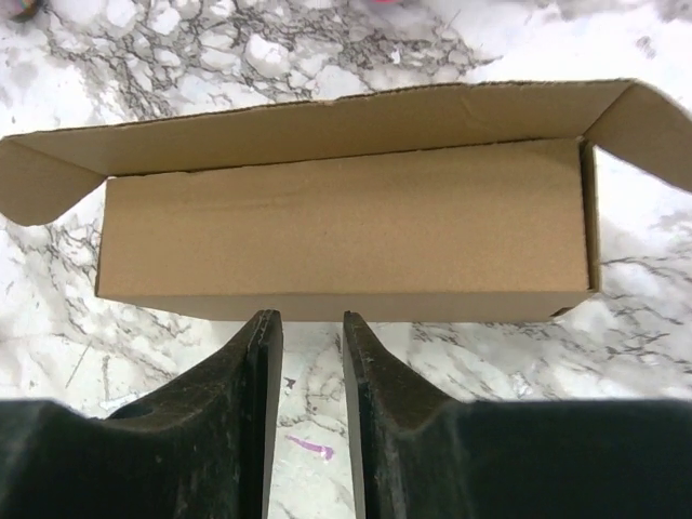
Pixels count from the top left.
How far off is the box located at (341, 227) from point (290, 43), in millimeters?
188 mm.

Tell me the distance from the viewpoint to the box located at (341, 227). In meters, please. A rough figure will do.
0.16 m.

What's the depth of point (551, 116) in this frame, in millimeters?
126 mm.

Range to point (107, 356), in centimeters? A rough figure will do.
28 cm.

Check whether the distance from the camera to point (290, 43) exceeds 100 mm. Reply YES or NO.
YES.

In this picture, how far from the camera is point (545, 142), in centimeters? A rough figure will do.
15 cm.

